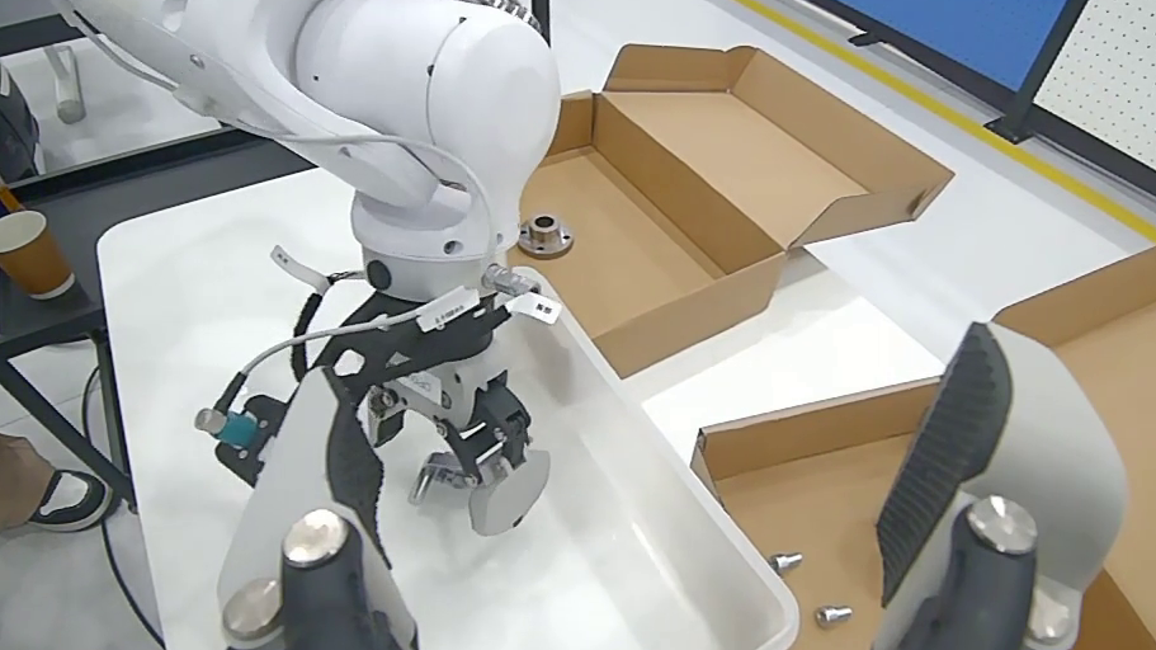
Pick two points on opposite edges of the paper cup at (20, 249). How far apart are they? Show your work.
True span: about 10.9 cm
Endpoints: (4, 217), (45, 299)
Apparent span = sqrt((45 - 4)^2 + (299 - 217)^2) = 92 px
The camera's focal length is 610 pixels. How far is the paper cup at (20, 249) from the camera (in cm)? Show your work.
Distance = focal length * true span / apparent span = 610 * 10.9 / 92 = 72.3 cm
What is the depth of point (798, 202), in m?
0.599
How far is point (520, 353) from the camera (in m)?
0.477
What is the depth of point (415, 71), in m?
0.235
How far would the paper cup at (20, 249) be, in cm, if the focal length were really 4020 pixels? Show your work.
Distance = focal length * true span / apparent span = 4020 * 10.9 / 92 = 476.3 cm
